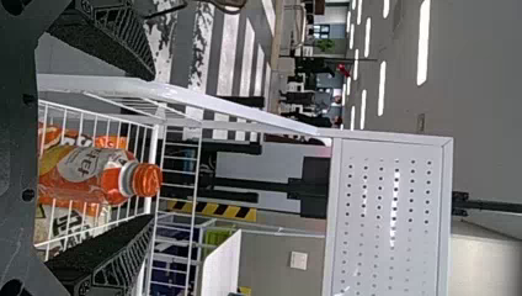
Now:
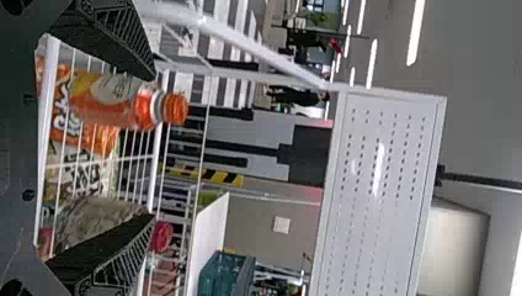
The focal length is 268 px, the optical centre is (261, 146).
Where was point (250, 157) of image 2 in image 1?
[260, 192]
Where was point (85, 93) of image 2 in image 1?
[52, 170]
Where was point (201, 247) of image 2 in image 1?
[212, 288]
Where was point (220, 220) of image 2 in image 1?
[233, 259]
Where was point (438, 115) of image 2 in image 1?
[446, 157]
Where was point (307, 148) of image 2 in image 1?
[317, 180]
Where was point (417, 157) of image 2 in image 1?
[427, 205]
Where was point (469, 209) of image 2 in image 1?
[505, 235]
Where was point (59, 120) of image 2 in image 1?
hidden
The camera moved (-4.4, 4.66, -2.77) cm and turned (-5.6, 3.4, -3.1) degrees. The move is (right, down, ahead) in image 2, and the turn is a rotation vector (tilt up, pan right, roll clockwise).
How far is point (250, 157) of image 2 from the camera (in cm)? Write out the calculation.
Same point in image 1: (260, 192)
Lens distortion: small
With the camera's turn undone = (260, 192) rotated by (5.6, -3.4, 3.1) degrees = (242, 165)
Disparity in x = 242 − 250 = -8 px, too small to triangulate
Depth by eye ≈ 225.4 cm
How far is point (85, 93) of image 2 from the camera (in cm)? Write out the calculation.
Same point in image 1: (52, 170)
Lens distortion: small
With the camera's turn undone = (52, 170) rotated by (5.6, -3.4, 3.1) degrees = (25, 132)
Disparity in x = 25 − 85 = -60 px
Pixels from centre = 25 − 261 = -236 px
Depth = (focal length × move right − pixels from centre × move ahead) / disparity = (268 × (-4.4) − (-236) × (-2.77)) / (-60) = (-1179.2 − 653.72) / (-60) = -1832.92 / (-60) = 30.5 cm
